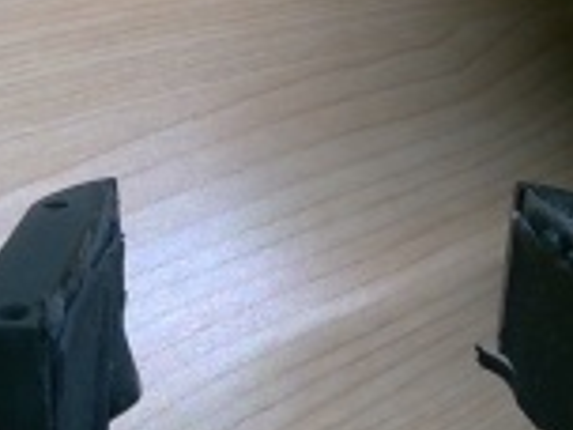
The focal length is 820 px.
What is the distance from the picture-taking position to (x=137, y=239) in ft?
0.573

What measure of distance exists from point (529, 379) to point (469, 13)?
17.2cm

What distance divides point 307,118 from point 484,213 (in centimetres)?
5.2

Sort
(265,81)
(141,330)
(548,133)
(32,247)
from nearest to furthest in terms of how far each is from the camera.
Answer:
1. (32,247)
2. (141,330)
3. (265,81)
4. (548,133)

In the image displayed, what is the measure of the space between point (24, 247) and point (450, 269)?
13.5cm

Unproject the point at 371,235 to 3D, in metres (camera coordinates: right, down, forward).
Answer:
(0.020, 0.005, 0.198)

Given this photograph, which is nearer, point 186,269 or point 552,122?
point 186,269

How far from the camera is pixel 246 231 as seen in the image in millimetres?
185

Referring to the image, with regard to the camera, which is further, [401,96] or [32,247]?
[401,96]

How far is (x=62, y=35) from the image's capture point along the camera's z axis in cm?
19.1

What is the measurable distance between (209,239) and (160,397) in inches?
1.49

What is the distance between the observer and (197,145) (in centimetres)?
19.1

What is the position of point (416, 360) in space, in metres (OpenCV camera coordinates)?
(0.029, 0.033, 0.187)

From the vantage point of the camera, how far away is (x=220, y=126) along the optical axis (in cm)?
19.6

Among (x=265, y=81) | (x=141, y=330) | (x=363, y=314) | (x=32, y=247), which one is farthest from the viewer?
(x=265, y=81)

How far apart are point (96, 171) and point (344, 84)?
0.073 meters

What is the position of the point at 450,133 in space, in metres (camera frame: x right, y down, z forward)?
(0.043, -0.022, 0.223)

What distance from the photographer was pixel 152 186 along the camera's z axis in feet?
0.596

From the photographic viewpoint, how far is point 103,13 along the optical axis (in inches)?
7.82

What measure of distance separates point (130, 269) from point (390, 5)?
11.5cm

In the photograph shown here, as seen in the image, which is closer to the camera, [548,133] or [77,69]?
[77,69]

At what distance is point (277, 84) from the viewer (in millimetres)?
208

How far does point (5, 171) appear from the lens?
0.558ft
